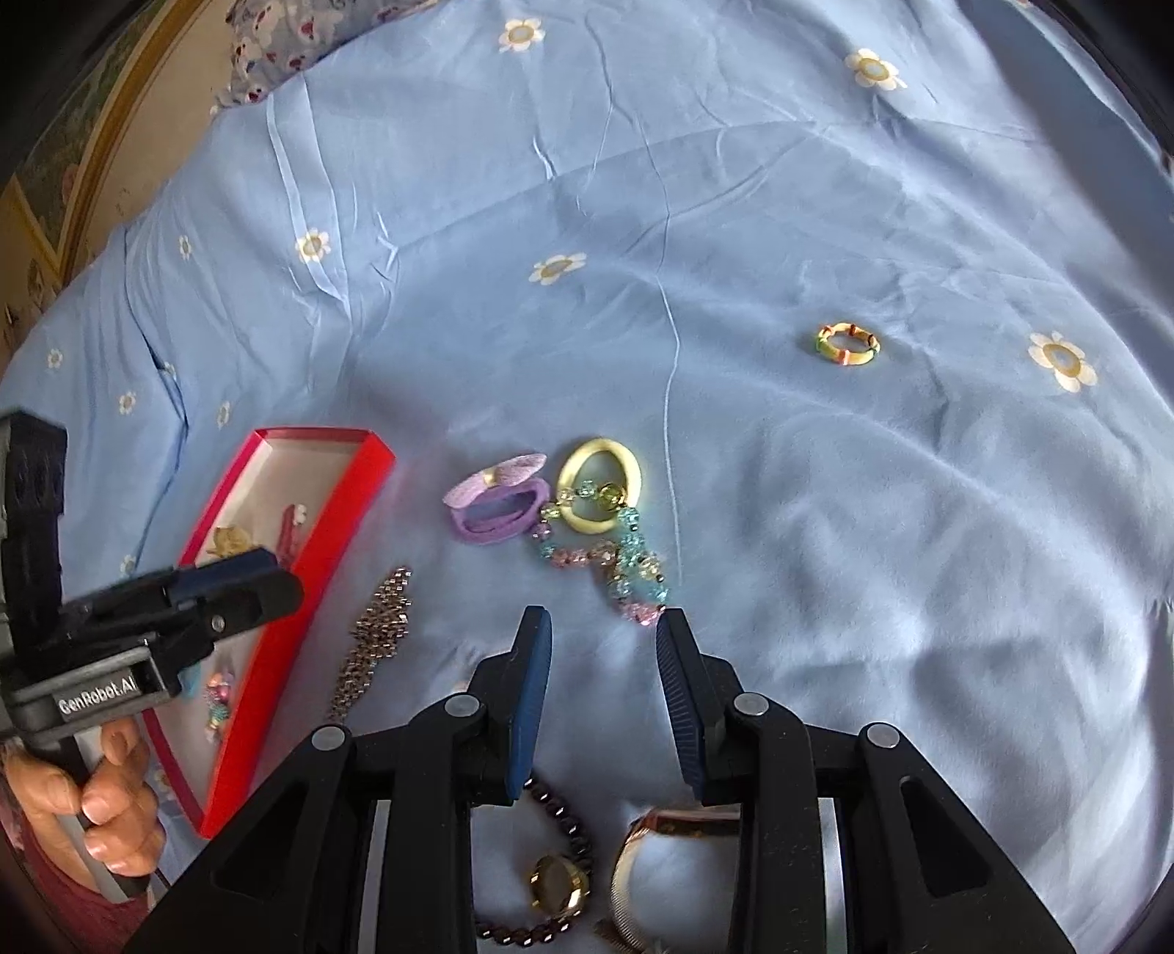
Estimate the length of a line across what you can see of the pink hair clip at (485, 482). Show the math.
Actual size ≈ 4.9 cm
Opposite edges: (444, 501), (545, 457)
Size in pixels = √((545 - 444)² + (501 - 457)²) = 110 px
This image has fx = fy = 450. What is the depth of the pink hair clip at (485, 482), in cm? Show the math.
Depth = focal length × actual size / size in pixels = 450 × 4.9 / 110 = 20.0 cm
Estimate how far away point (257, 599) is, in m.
0.126
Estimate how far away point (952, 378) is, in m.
0.139
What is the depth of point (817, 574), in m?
0.131
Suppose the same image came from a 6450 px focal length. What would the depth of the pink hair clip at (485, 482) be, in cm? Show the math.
Depth = focal length × actual size / size in pixels = 6450 × 4.9 / 110 = 287.3 cm
